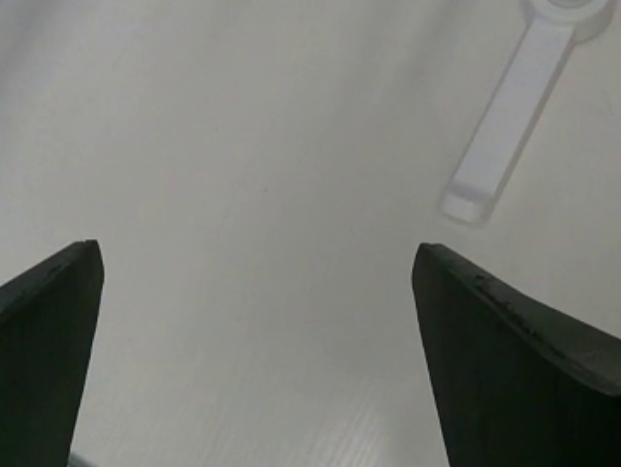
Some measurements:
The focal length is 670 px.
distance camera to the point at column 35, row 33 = 0.615 m.
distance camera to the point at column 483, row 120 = 0.487 m.
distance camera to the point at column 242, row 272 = 0.504 m.
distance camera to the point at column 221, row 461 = 0.466 m.
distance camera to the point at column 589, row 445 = 0.082 m.
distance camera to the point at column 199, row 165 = 0.538 m.
